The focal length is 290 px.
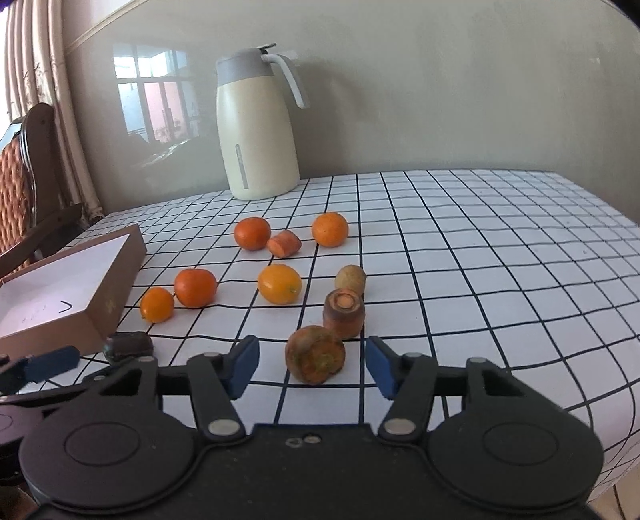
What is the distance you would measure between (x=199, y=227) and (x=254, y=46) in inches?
15.48

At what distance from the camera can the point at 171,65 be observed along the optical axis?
1.631 feet

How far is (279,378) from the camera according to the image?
18.2 centimetres

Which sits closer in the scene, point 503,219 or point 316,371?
point 316,371

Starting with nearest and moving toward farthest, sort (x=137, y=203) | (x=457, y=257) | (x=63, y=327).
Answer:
(x=63, y=327) → (x=457, y=257) → (x=137, y=203)

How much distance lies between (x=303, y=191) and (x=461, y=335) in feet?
1.291

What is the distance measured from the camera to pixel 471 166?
0.541m

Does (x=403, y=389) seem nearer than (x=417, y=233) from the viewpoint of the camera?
Yes

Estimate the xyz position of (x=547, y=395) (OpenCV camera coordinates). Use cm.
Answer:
(13.9, 7.4, 12.5)

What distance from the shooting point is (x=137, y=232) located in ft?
1.193

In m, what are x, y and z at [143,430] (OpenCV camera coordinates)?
(-0.036, 0.034, 0.049)

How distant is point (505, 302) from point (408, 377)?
177 millimetres

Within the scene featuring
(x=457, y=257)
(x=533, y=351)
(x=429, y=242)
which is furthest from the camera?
(x=429, y=242)

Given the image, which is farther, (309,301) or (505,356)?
(309,301)

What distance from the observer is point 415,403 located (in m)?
0.064

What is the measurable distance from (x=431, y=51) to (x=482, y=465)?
0.643 m

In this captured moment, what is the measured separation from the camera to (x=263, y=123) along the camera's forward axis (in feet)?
1.448

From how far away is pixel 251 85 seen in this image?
1.341 feet

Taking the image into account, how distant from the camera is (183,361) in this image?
0.662ft

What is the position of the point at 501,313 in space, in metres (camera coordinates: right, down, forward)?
(0.142, 0.032, 0.193)

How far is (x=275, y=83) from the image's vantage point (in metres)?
0.431

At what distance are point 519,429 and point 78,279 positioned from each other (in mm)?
500

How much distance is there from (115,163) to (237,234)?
1.947 feet
